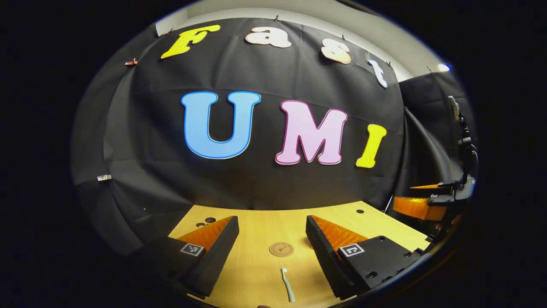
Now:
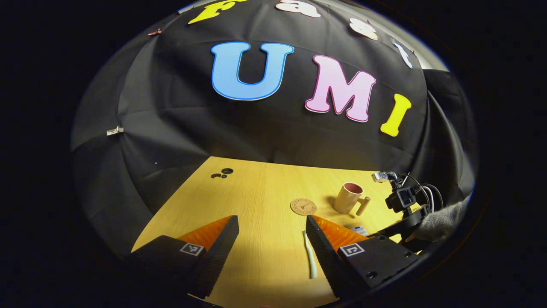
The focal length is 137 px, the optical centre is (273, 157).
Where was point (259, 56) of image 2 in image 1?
[227, 108]
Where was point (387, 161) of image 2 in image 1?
[368, 190]
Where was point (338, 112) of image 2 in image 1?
[309, 160]
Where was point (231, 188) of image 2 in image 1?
hidden
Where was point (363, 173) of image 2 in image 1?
[343, 208]
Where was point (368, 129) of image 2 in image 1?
[343, 168]
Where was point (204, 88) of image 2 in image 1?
[179, 144]
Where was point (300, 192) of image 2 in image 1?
[279, 236]
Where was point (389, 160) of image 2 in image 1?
[369, 189]
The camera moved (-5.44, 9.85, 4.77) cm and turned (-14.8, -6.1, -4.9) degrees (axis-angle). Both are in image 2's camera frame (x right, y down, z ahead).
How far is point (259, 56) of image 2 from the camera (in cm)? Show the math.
Match in image 1: (227, 108)
Lens distortion: too large to triangulate
Depth by eye ~ 40.0 cm
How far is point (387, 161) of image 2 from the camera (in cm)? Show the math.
Match in image 1: (368, 190)
Lens distortion: too large to triangulate
Depth by eye ~ 71.4 cm
